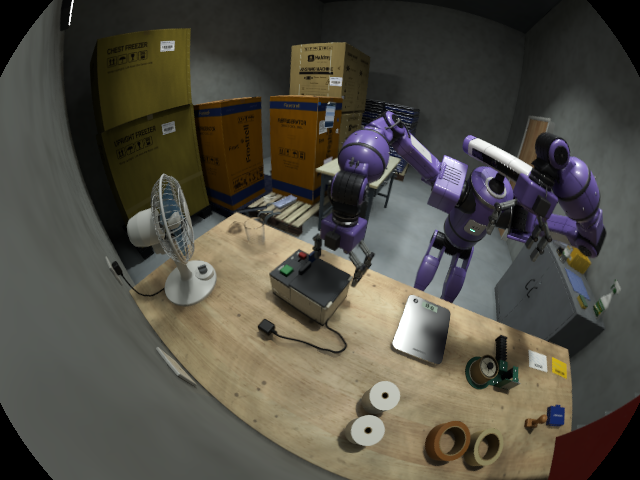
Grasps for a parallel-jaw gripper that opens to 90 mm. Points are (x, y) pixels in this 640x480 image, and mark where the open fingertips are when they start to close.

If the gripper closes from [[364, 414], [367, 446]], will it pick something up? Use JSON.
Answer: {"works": true}

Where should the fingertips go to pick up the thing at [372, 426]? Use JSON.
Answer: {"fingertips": [[363, 412], [364, 448]]}

